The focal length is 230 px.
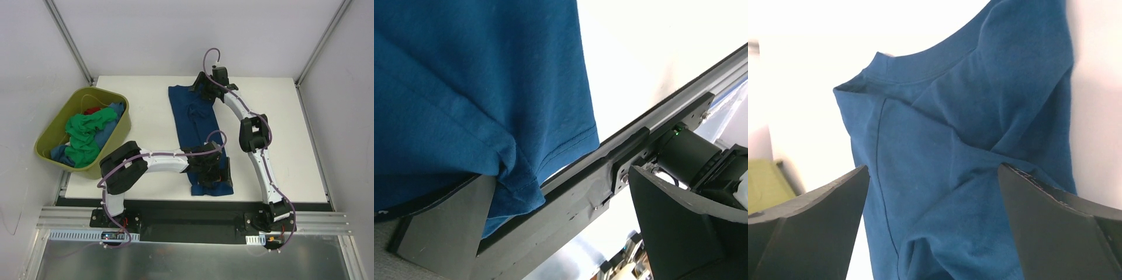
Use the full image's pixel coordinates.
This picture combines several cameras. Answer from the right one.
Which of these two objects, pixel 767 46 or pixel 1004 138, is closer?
pixel 1004 138

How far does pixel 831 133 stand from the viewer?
13.15 inches

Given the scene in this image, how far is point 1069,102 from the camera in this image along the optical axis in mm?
141

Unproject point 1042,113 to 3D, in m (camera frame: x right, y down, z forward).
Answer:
(0.068, -0.018, 0.147)

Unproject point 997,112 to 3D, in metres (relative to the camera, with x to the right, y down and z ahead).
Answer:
(0.044, -0.021, 0.163)

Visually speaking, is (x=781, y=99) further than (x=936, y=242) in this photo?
Yes

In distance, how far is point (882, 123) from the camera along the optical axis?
0.738 feet

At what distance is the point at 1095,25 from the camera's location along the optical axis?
5.30 inches

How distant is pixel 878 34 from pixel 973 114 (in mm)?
157

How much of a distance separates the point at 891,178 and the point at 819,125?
0.674ft

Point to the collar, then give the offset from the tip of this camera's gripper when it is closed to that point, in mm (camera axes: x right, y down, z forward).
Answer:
[917, 64], offset (-15, -88, 60)

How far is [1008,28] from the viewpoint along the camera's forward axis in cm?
14.7

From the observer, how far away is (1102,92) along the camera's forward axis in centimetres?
13.5

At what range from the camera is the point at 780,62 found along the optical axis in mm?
439

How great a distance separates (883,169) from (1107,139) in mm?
180

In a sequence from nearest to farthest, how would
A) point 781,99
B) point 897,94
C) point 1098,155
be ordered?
point 1098,155 < point 897,94 < point 781,99

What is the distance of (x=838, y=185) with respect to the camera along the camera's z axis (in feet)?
0.355

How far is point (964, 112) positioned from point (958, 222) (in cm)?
8.3
